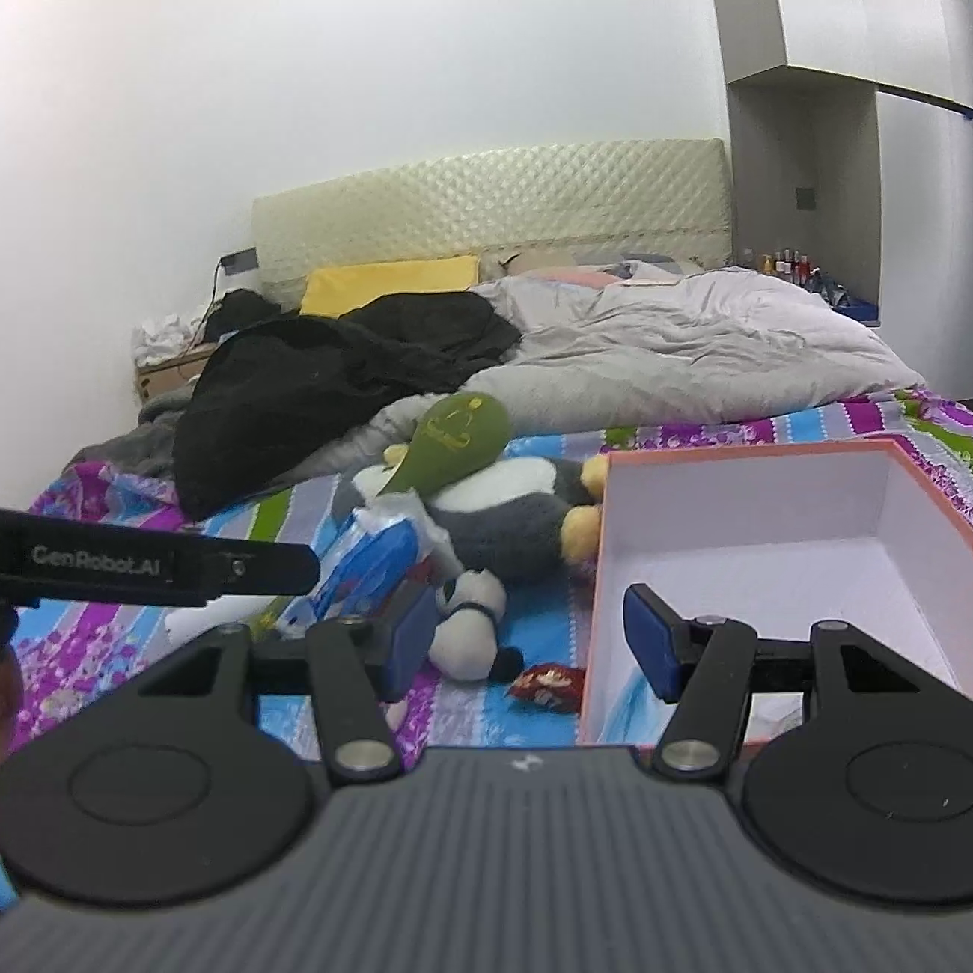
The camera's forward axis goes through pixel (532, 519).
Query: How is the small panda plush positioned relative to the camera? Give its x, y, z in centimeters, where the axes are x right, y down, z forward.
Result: (-4.7, 13.2, 44.7)
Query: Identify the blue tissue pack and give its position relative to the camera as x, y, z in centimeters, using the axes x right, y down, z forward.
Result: (-13.9, 9.0, 45.1)
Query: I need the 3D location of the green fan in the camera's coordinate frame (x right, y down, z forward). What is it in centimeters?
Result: (-7.1, -2.0, 55.0)
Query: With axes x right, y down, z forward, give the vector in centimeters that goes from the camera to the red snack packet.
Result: (1.4, 16.9, 40.2)
